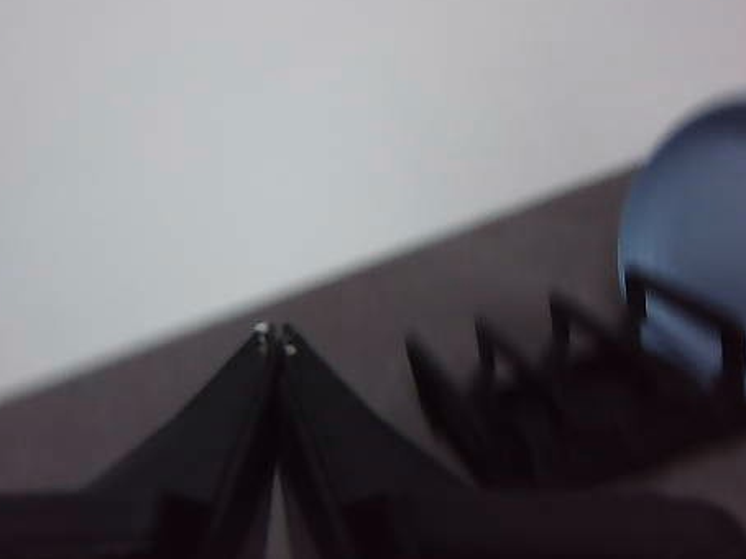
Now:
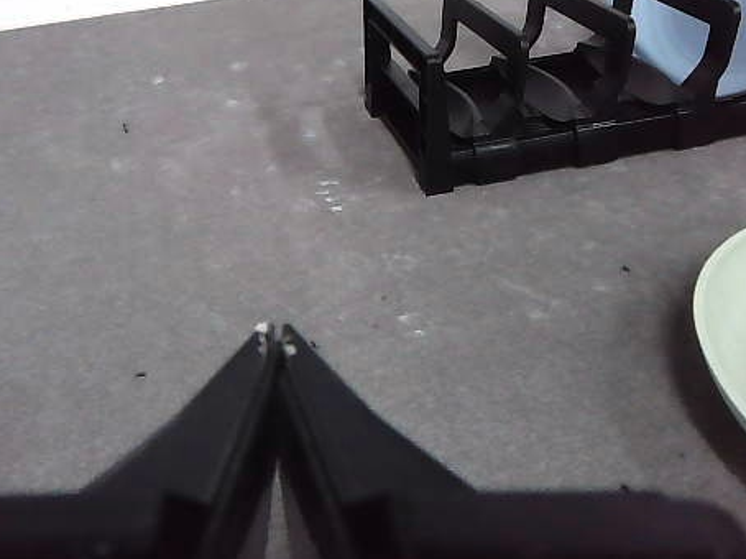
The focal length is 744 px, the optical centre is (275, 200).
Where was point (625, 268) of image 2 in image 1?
out of view
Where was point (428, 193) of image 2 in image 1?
hidden
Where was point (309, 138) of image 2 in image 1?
hidden
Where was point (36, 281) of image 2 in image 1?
out of view
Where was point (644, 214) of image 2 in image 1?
hidden
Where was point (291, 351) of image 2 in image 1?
on the gripper
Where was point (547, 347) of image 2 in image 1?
out of view
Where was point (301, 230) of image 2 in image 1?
out of view
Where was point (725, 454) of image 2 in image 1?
out of view
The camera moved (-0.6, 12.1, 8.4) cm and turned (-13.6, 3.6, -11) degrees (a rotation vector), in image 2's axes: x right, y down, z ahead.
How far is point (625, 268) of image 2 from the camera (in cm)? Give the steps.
Same point in image 1: out of view, so can't triangulate
Depth ≈ 34.3 cm
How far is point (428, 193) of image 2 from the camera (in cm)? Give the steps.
Same point in image 1: hidden, so can't triangulate
Depth ≈ 40.8 cm
